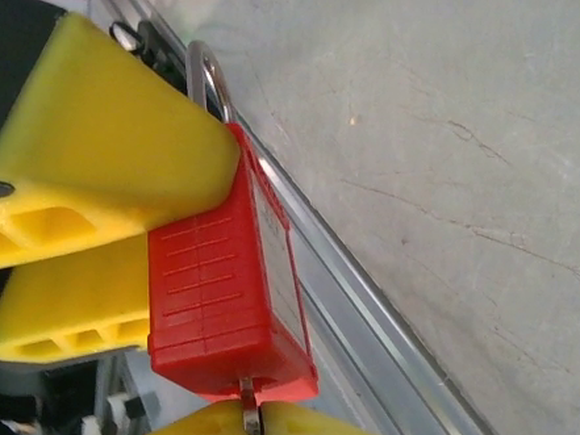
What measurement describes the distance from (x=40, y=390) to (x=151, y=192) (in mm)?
2778

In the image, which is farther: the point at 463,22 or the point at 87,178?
the point at 463,22

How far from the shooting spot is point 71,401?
2.71 m

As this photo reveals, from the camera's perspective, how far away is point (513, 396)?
20.8cm

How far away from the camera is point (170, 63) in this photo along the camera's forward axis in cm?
43.0

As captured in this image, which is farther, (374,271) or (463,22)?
(374,271)

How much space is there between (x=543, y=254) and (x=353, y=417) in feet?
0.52

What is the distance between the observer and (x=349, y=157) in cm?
27.1

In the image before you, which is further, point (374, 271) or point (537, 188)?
point (374, 271)

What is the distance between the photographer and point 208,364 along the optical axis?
78 mm

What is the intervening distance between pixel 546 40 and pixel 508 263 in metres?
0.08

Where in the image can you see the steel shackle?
(208, 78)

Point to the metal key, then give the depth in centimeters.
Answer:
[249,402], 8.3 centimeters

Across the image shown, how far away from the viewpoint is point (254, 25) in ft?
1.07

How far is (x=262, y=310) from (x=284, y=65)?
0.25 metres

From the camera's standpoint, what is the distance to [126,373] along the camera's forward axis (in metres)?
0.76

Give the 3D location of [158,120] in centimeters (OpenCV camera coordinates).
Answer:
(-2.2, -1.6, 8.5)

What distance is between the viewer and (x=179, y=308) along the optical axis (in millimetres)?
79

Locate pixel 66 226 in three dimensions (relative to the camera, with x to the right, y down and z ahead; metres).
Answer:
(-0.038, 0.002, 0.084)
